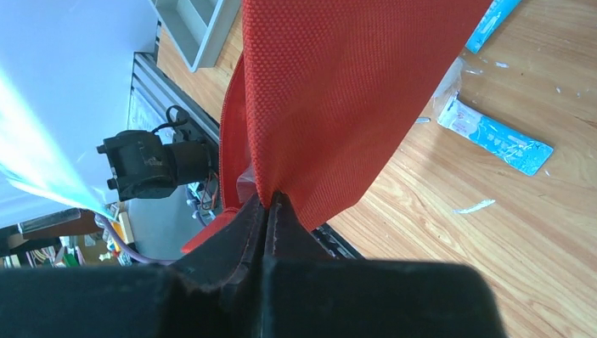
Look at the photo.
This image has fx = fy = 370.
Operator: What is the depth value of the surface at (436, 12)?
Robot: 129 mm
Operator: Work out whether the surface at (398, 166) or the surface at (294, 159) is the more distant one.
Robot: the surface at (398, 166)
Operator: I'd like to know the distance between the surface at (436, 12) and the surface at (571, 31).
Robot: 156 mm
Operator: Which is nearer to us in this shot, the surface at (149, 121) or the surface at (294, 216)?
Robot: the surface at (294, 216)
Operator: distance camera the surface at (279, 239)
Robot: 92 mm
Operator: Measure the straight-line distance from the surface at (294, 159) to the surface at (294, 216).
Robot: 24 mm
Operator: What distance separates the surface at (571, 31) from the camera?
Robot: 227 mm
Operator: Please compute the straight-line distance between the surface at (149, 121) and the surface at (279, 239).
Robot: 680 mm
